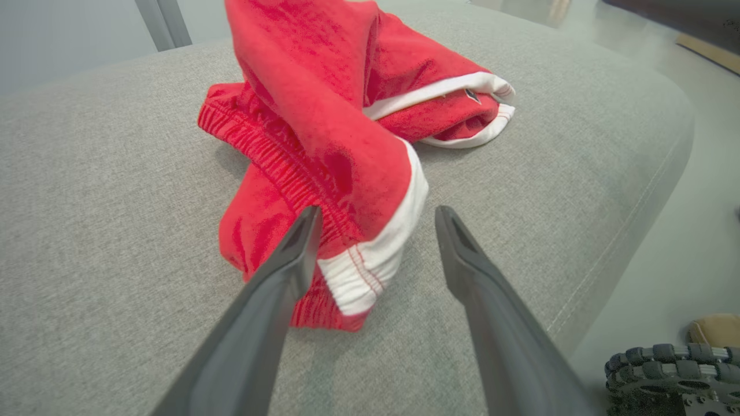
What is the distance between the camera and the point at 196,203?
0.531ft

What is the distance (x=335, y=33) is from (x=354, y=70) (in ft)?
0.061

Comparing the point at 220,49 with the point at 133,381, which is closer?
the point at 133,381

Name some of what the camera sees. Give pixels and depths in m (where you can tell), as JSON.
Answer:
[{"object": "white-trimmed hem", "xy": [370, 260], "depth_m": 0.104}, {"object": "black wheel", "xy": [670, 376]}]

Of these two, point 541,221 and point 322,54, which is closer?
point 322,54

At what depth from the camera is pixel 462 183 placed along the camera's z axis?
19.2cm

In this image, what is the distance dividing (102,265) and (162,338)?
5.4 centimetres

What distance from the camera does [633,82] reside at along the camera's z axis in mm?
332

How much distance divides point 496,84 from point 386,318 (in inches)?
7.11

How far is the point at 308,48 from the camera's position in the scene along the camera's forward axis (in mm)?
125

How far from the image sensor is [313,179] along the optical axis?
0.404 ft

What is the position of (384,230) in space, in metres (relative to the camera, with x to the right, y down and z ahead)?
(0.006, 0.012, 0.102)

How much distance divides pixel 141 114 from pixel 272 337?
23.8 cm

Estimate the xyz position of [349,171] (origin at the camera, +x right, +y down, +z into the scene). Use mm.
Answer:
(-7, -10, 102)

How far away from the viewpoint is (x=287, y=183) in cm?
12.7

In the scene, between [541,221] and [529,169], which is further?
[529,169]

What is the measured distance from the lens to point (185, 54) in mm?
306

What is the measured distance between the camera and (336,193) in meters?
0.111
